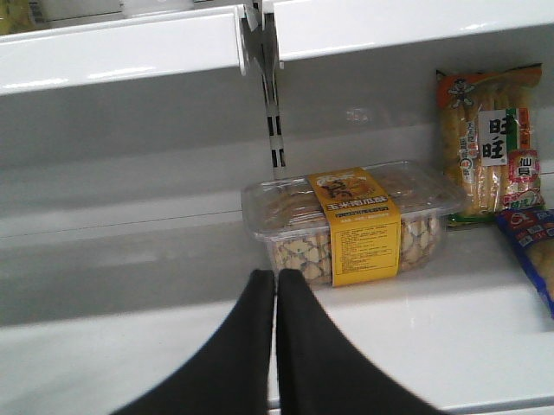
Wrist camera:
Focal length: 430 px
Question: fingers to the blue packet at x=531, y=251 how far
(a) 57.8 inches
(b) 9.2 inches
(c) 31.4 inches
(d) 17.0 inches
Answer: (d) 17.0 inches

